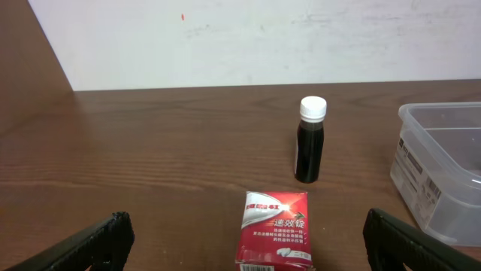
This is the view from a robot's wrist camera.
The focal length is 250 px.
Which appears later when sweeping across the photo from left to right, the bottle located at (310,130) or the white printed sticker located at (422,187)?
the white printed sticker
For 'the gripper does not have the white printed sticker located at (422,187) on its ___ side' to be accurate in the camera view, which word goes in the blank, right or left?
left
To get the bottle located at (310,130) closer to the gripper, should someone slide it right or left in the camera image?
left
